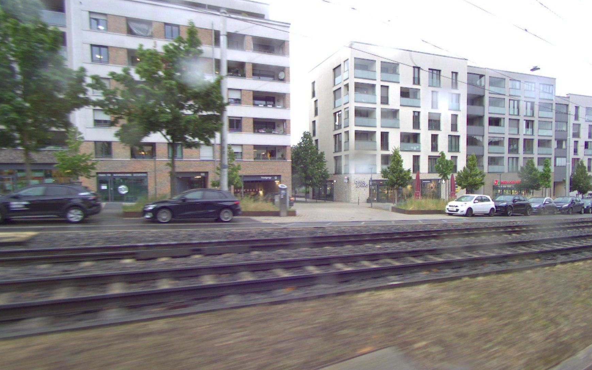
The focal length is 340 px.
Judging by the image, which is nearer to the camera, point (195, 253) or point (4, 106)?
point (195, 253)

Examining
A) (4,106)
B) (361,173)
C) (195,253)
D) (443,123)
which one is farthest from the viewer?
(443,123)

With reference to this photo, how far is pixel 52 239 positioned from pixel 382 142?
40.5 meters

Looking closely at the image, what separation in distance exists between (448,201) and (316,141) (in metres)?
28.9

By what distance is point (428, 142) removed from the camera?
154 feet

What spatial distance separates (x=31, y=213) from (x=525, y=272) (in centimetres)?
1553

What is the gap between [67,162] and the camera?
25.1m

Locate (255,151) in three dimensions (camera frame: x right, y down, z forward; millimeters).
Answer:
(-4848, -3796, 40244)

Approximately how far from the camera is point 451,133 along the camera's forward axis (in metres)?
48.7

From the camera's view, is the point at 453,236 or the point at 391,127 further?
the point at 391,127

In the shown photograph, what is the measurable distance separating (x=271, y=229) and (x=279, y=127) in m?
29.9

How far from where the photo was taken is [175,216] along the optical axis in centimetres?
1444

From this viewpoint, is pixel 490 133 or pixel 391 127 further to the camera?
pixel 490 133

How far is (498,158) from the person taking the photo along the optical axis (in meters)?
52.8

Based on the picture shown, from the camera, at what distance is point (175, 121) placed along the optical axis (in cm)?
1568

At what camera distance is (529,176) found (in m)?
44.0

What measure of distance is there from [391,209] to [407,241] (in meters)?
17.8

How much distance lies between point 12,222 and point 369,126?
3731 cm

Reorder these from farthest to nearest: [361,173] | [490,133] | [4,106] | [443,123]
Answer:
[490,133] > [443,123] > [361,173] > [4,106]

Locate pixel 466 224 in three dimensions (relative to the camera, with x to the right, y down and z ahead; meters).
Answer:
(7.79, 1.75, 15.31)

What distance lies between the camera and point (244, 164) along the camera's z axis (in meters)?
37.2

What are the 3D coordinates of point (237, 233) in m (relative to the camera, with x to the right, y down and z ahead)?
(-1.80, 1.43, 10.32)

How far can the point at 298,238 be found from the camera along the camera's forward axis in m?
9.98
